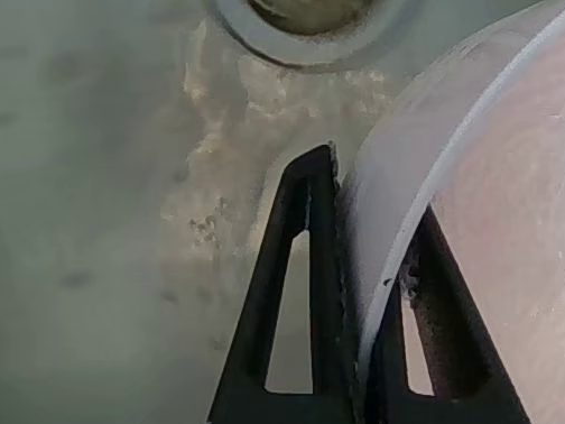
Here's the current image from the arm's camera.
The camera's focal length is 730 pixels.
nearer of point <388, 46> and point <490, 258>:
point <490, 258>
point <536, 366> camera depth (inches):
6.7
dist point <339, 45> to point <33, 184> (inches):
6.4
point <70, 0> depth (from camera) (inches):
12.9
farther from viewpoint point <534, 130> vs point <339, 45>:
point <339, 45>
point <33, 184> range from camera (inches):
13.3
